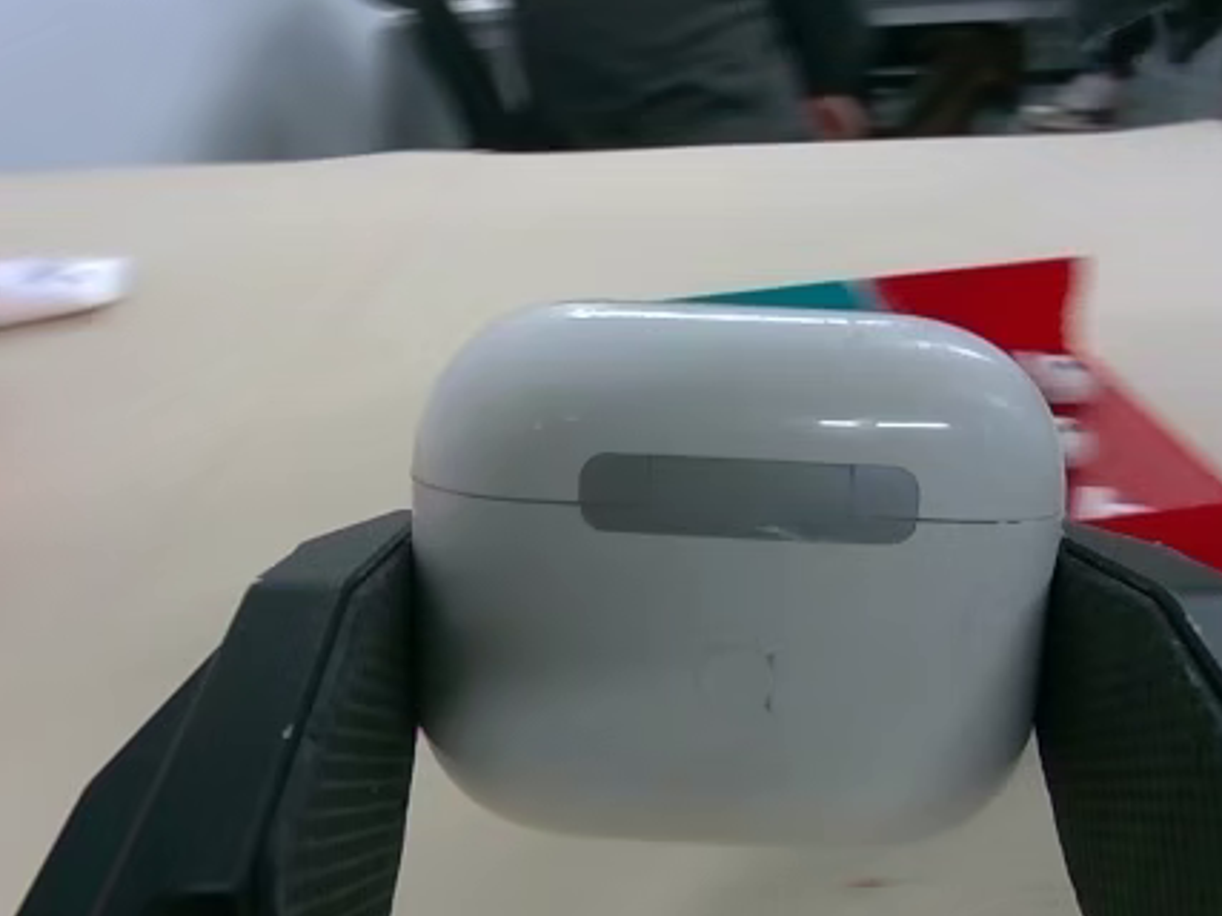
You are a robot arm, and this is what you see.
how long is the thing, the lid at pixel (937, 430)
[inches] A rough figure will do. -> 2
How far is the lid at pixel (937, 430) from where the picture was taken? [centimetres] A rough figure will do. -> 8
